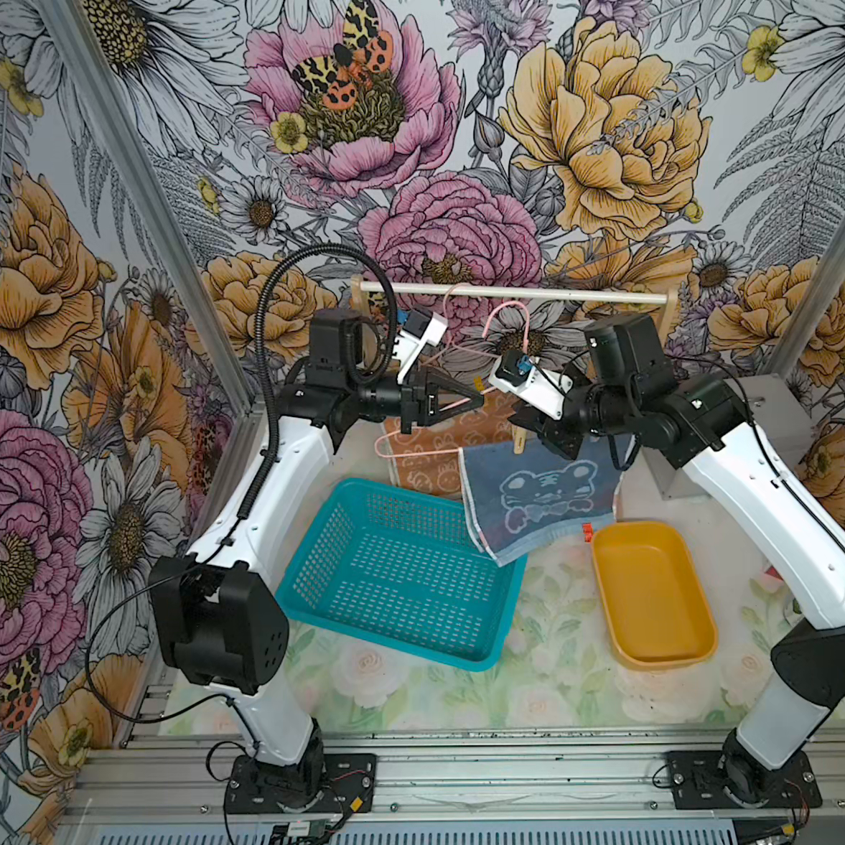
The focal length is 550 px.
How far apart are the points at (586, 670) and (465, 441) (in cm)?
43.0
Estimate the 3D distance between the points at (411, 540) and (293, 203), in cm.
62.0
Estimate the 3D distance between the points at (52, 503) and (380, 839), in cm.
61.7
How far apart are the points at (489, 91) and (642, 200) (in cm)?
31.1
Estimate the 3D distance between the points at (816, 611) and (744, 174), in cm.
75.3
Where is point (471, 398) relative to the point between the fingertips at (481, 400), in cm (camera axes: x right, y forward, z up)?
-1.3, -0.7, 0.3
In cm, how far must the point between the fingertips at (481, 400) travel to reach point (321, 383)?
19.7
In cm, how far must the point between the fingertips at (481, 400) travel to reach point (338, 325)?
19.8
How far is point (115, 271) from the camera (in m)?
0.84
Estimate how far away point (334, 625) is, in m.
0.80
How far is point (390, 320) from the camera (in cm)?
63.8
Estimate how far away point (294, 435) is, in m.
0.56
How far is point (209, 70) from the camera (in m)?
0.79
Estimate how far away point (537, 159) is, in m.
0.89
